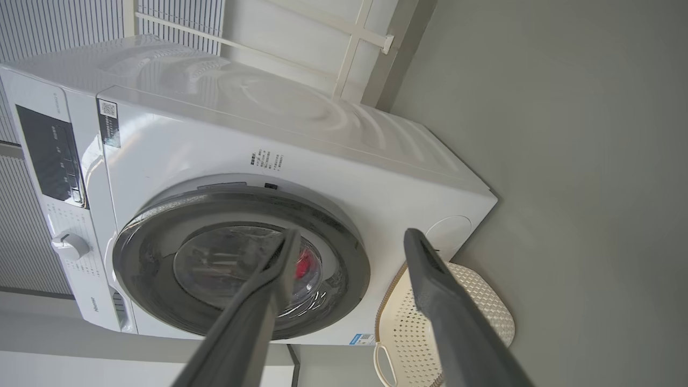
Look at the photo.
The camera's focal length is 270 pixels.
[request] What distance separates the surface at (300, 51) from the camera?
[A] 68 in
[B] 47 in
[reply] B
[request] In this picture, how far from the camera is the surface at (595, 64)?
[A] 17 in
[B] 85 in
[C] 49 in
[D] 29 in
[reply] A
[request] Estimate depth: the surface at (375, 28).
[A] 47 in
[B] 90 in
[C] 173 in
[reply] A
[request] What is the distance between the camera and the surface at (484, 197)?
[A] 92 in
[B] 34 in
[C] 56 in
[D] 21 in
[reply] D
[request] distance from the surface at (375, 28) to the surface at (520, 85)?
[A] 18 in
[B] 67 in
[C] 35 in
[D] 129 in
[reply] C
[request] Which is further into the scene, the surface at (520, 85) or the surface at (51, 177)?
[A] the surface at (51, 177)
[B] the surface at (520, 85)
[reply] B
